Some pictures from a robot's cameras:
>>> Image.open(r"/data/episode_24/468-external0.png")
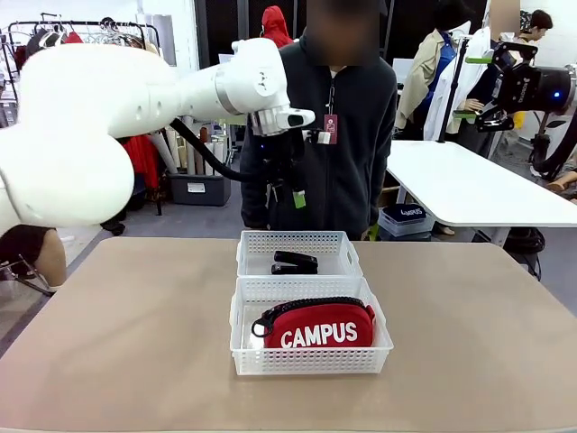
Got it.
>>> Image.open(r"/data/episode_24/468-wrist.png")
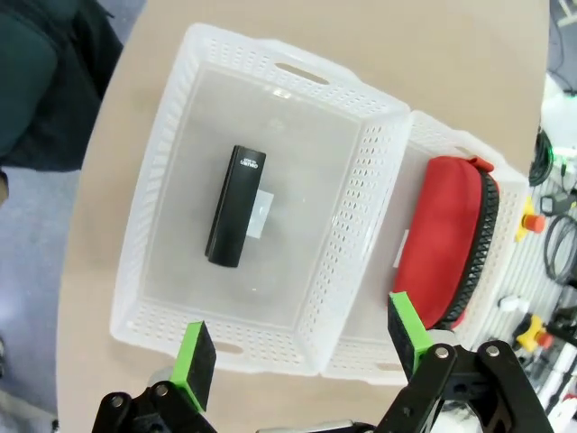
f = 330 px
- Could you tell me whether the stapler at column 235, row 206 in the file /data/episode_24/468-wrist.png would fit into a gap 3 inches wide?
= yes
